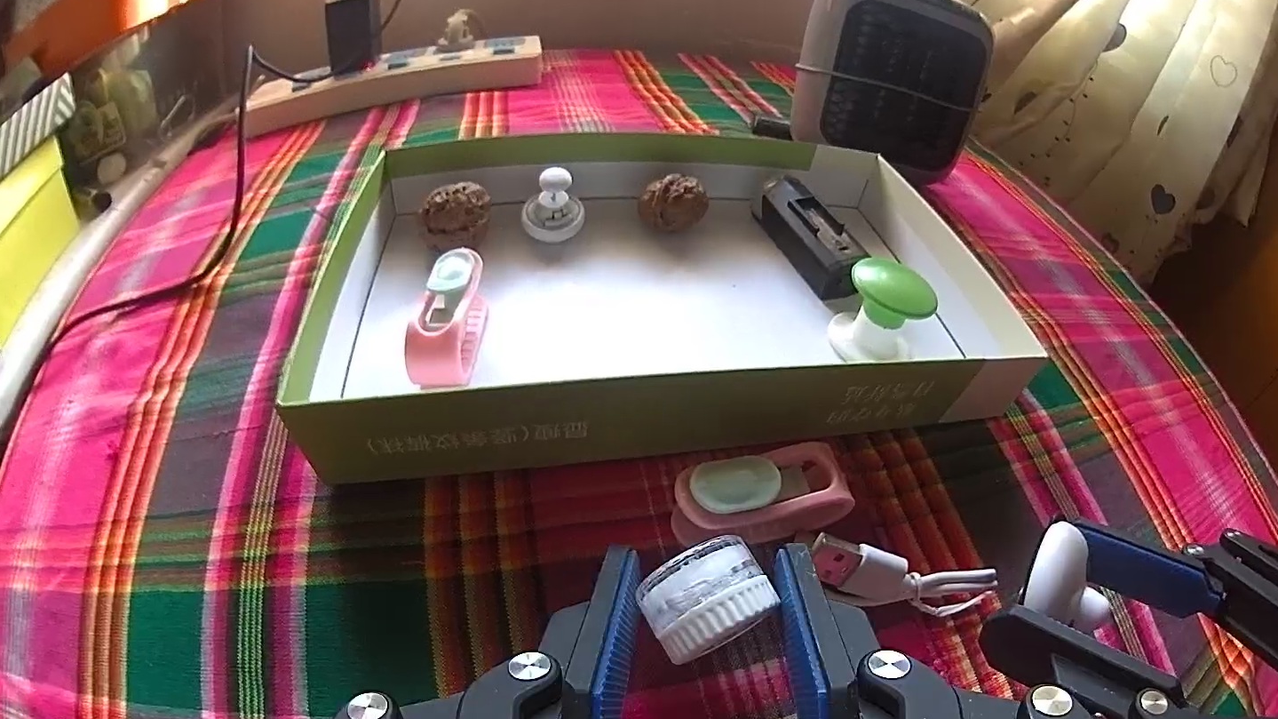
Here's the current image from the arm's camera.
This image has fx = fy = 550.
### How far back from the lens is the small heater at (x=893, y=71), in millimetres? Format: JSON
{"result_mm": 254}

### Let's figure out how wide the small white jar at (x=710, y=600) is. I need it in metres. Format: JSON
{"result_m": 0.026}

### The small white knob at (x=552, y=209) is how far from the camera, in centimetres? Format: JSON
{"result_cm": 19.6}

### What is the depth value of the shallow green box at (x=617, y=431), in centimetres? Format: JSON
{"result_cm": 14.0}

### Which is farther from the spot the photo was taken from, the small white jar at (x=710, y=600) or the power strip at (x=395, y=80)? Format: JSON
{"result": "power strip"}

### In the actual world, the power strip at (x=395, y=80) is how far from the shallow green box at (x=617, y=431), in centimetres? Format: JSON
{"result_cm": 35.5}

